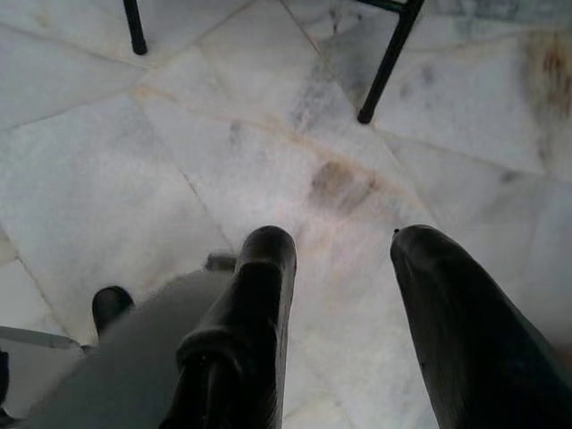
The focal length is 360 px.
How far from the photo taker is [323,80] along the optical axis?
62.9 cm

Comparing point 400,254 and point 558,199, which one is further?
point 558,199

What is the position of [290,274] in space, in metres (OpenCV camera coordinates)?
(0.001, 0.015, 0.085)

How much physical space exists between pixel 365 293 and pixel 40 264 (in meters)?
0.557

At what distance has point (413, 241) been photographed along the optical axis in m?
0.089

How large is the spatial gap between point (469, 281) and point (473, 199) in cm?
63.2

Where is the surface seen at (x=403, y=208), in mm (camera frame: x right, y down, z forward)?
(200, -3, 625)

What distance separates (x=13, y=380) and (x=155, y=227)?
31.8 centimetres

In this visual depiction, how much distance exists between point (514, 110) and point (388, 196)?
0.274 metres

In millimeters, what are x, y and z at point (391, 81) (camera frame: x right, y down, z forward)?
(181, -225, 632)

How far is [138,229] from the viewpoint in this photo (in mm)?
617

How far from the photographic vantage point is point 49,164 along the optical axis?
0.621 metres

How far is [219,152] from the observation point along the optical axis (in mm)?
622

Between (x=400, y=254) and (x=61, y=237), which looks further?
(x=61, y=237)

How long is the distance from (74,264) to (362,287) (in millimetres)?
492

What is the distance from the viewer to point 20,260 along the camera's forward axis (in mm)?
614

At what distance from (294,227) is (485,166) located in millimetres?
351

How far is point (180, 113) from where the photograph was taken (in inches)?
24.57

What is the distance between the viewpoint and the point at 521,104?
2.098ft

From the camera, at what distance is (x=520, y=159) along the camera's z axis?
633 millimetres
